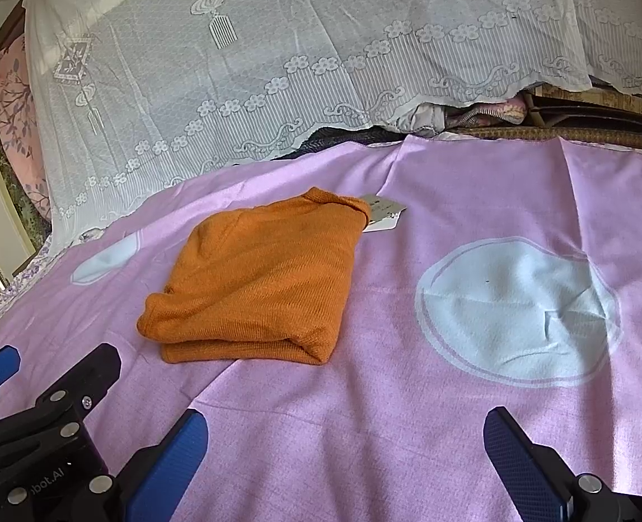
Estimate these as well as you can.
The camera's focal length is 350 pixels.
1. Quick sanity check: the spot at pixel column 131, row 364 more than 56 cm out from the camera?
No
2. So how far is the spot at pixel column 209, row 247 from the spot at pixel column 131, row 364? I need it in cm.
13 cm
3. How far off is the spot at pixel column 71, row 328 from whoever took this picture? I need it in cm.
37 cm
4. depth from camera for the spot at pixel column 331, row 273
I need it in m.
0.26 m
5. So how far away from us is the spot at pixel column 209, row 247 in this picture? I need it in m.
0.31 m
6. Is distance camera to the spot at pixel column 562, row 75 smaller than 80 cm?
Yes
